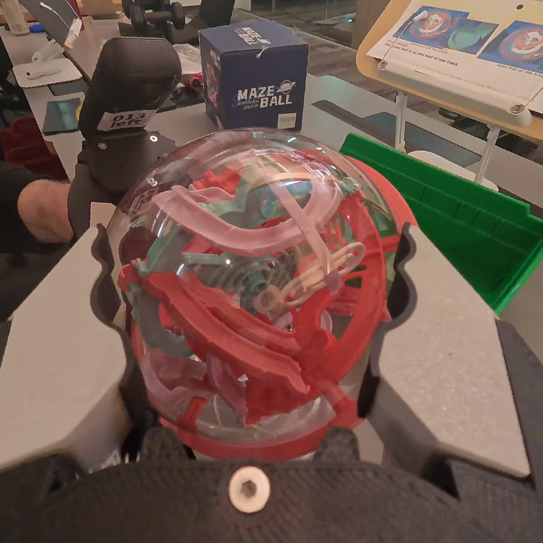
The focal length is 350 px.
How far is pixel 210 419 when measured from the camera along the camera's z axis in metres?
0.134

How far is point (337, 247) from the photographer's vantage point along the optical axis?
13.6 centimetres

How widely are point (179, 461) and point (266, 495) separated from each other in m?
0.014

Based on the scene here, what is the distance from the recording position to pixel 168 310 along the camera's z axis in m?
0.129

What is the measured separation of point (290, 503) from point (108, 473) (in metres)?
0.027

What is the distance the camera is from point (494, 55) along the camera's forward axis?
0.428m

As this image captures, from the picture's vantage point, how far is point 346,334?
134 millimetres

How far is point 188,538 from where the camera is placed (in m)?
0.046

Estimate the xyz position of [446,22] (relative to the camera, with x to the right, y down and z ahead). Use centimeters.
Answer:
(23.9, -34.4, 46.8)

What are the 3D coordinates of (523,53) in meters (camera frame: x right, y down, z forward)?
(0.299, -0.262, 0.413)

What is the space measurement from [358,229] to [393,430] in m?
0.084

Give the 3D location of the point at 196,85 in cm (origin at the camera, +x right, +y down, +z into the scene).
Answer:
(-19.6, -48.0, 84.8)

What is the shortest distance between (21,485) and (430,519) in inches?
2.36

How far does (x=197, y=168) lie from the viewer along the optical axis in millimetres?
148

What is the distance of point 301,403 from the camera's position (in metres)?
0.130

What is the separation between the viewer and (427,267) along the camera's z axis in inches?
4.11

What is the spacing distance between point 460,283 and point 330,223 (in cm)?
5.3
